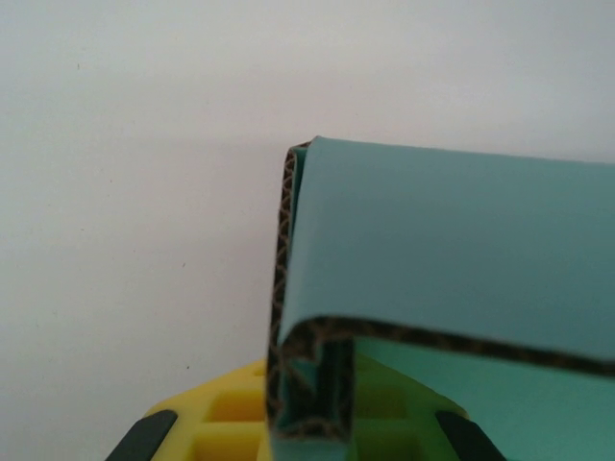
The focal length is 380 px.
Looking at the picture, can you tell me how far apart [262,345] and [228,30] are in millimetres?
200

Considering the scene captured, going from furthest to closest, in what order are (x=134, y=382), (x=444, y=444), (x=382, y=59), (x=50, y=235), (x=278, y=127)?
1. (x=382, y=59)
2. (x=278, y=127)
3. (x=50, y=235)
4. (x=134, y=382)
5. (x=444, y=444)

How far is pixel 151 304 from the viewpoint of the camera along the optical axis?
17.1cm

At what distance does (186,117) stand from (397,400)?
19.4 cm

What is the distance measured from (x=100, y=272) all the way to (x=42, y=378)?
0.161 ft

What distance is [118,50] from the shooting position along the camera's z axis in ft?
0.768

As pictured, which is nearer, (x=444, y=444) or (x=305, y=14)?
(x=444, y=444)

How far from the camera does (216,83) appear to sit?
22.6 cm

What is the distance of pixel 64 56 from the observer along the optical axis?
0.231 meters

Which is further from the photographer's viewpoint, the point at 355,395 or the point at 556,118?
the point at 556,118

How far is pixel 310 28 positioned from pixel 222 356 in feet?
0.690

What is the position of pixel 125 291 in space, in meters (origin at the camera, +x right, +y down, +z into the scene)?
(-0.083, 0.028, 0.173)

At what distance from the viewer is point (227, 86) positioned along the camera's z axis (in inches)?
8.85

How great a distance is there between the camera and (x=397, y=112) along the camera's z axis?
0.221 metres

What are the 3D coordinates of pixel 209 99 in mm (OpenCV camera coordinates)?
(-55, -77, 221)

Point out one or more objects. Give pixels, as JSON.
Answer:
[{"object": "paper box", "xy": [452, 250]}]

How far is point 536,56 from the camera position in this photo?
245 mm

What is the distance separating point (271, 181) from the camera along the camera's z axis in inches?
7.87
